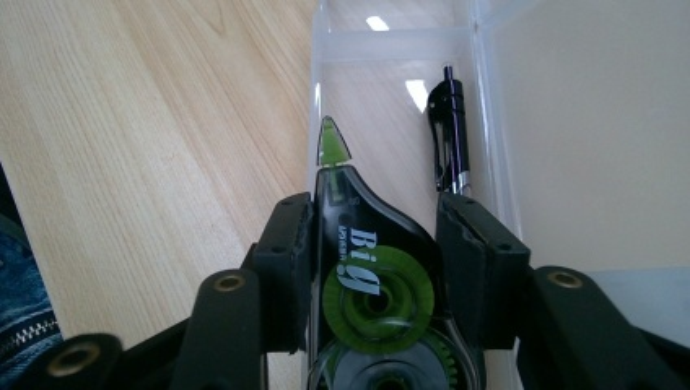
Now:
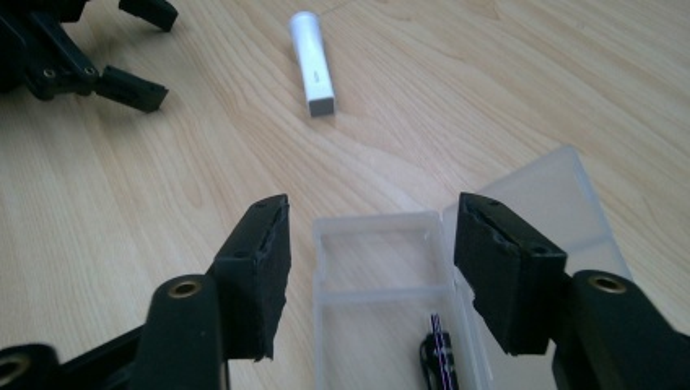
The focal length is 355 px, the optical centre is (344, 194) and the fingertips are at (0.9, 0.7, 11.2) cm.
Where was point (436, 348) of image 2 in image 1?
[447, 95]
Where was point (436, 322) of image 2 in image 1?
[449, 73]
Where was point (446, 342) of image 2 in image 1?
[458, 89]
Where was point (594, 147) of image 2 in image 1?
out of view
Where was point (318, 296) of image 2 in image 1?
[316, 50]
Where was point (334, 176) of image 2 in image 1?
out of view
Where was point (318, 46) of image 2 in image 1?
out of view
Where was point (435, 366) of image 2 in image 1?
[443, 112]
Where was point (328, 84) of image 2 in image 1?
out of view
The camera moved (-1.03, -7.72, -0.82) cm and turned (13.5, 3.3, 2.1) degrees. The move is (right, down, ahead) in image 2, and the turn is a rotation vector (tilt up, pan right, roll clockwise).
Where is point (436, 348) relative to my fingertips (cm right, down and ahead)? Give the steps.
Same point in image 1: (447, 95)
Lens distortion: small
With the camera's turn undone = (447, 95) rotated by (-13.5, -3.3, -2.1) degrees = (420, 179)
Parallax in y = 179 - 348 = -169 px
Pixels from centre = 179 - 194 = -15 px
Depth = (focal length · move down - pixels from centre · move ahead) / parallax = (355 · (-7.72) - (-15) · (-0.82)) / (-169) = (-2740.6 - 12.3) / (-169) = -2752.9 / (-169) = 16.3 cm
Right of the camera = (x - centre x) · depth / focal length = (436 - 344) · 16.3 / 355 = 4.2 cm
Down from the camera = (y - centre y) · depth / focal length = (348 - 194) · 16.3 / 355 = 7.1 cm
From the fingertips = (right, down, depth) - fingertips = (4.2, 7.1, 16.3) - (0.9, 0.7, 11.2) = (3.3, 6.4, 5.1) cm
If I closed now, would that point be between the fingertips? no
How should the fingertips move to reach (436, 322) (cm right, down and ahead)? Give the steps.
Same point in image 1: (449, 73)
Lens distortion: small
With the camera's turn undone = (449, 73) rotated by (-13.5, -3.3, -2.1) degrees = (420, 159)
Parallax in y = 159 - 322 = -163 px
Pixels from centre = 159 - 194 = -35 px
Depth = (focal length · move down - pixels from centre · move ahead) / parallax = (355 · (-7.72) - (-35) · (-0.82)) / (-163) = (-2740.6 - 28.7) / (-163) = -2769.3 / (-163) = 17.0 cm
Right of the camera = (x - centre x) · depth / focal length = (436 - 344) · 17.0 / 355 = 4.4 cm
Down from the camera = (y - centre y) · depth / focal length = (322 - 194) · 17.0 / 355 = 6.1 cm
From the fingertips = (right, down, depth) - fingertips = (4.4, 6.1, 17.0) - (0.9, 0.7, 11.2) = (3.5, 5.4, 5.8) cm
If I closed now, would that point be between the fingertips? no
